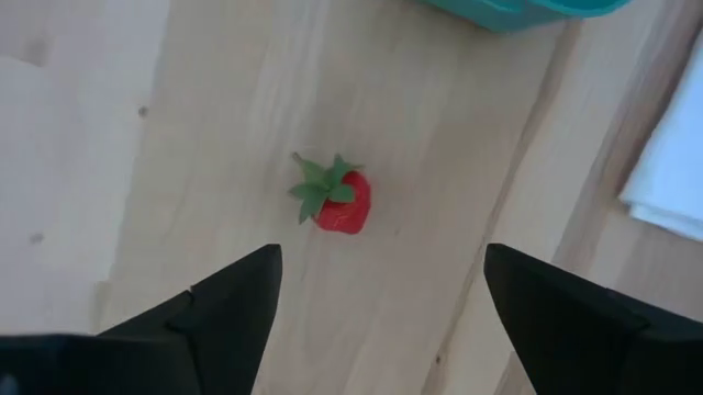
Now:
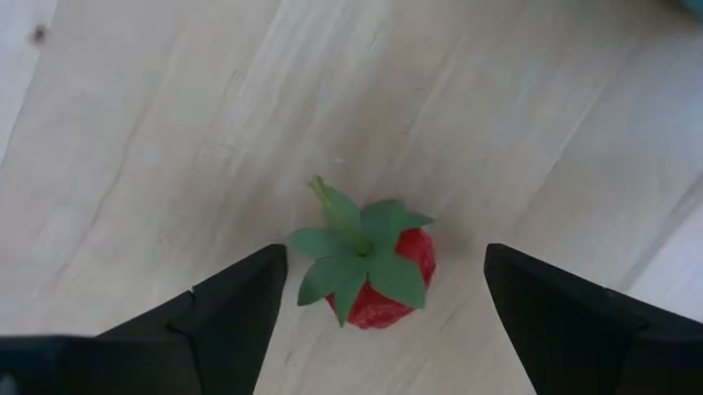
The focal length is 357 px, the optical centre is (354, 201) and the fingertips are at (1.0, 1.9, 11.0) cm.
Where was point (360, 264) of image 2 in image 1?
[325, 194]
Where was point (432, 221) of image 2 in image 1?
[361, 166]
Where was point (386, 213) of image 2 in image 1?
[337, 166]
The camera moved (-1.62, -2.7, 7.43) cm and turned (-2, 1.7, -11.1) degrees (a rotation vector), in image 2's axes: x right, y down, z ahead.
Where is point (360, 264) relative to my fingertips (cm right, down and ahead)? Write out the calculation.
Same point in image 1: (325, 194)
Lens distortion: small
Corrected for the turn = (325, 194) rotated by (2, -1.7, 11.1) degrees = (317, 175)
Parallax in y = 175 − 264 = -89 px
Pixels from centre = 175 − 201 = -26 px
Depth = (focal length × move down − pixels from centre × move ahead) / parallax = (357 × (-2.7) − (-26) × 7.43) / (-89) = (-963.9 − (-193.18)) / (-89) = -770.72 / (-89) = 8.7 cm
Right of the camera = (x − centre x) × depth / focal length = (360 − 354) × 8.7 / 357 = 0.1 cm
Down from the camera = (y − centre y) × depth / focal length = (264 − 201) × 8.7 / 357 = 1.5 cm
From the fingertips = (right, down, depth) − fingertips = (0.1, 1.5, 8.7) − (1.0, 1.9, 11.0) = (-0.9, -0.4, -2.3) cm
Would the fingertips close on that exact spot? maybe
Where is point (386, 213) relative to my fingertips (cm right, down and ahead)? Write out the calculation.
Same point in image 1: (337, 166)
Lens distortion: small
Corrected for the turn = (337, 166) rotated by (2, -1.7, 11.1) degrees = (335, 150)
Parallax in y = 150 − 213 = -63 px
Pixels from centre = 150 − 201 = -51 px
Depth = (focal length × move down − pixels from centre × move ahead) / parallax = (357 × (-2.7) − (-51) × 7.43) / (-63) = (-963.9 − (-378.93)) / (-63) = -584.97 / (-63) = 9.3 cm
Right of the camera = (x − centre x) × depth / focal length = (386 − 354) × 9.3 / 357 = 0.8 cm
Down from the camera = (y − centre y) × depth / focal length = (213 − 201) × 9.3 / 357 = 0.3 cm
From the fingertips = (right, down, depth) − fingertips = (0.8, 0.3, 9.3) − (1.0, 1.9, 11.0) = (-0.2, -1.6, -1.7) cm
Would the fingertips close on that exact spot? no
